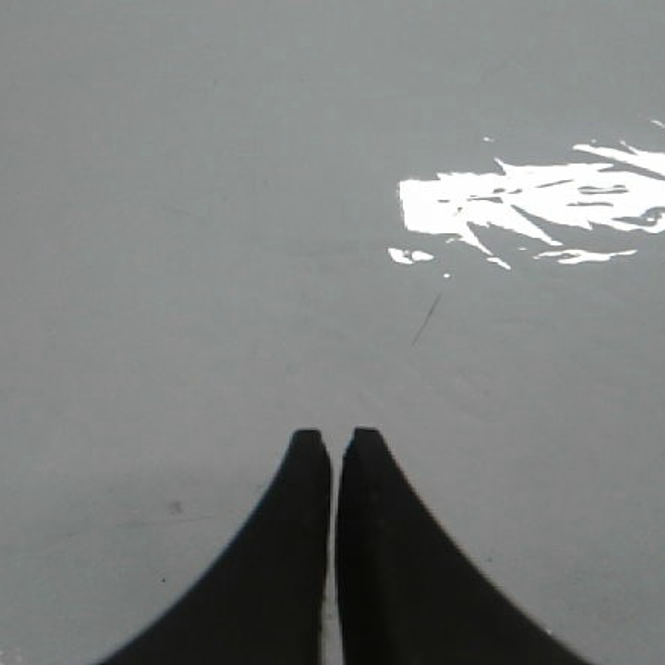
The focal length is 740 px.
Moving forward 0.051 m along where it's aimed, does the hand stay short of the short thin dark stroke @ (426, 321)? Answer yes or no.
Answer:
Yes
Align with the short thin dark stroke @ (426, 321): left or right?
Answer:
Right
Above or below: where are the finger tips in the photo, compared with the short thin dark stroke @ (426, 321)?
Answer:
Below
